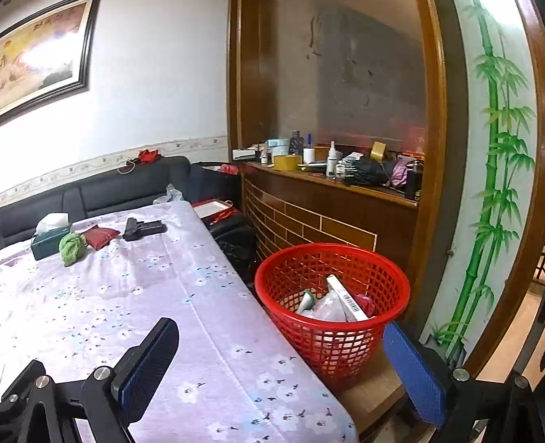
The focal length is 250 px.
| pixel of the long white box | (347, 297) |
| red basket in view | yes |
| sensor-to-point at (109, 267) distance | 42 centimetres |
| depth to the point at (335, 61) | 79 centimetres |
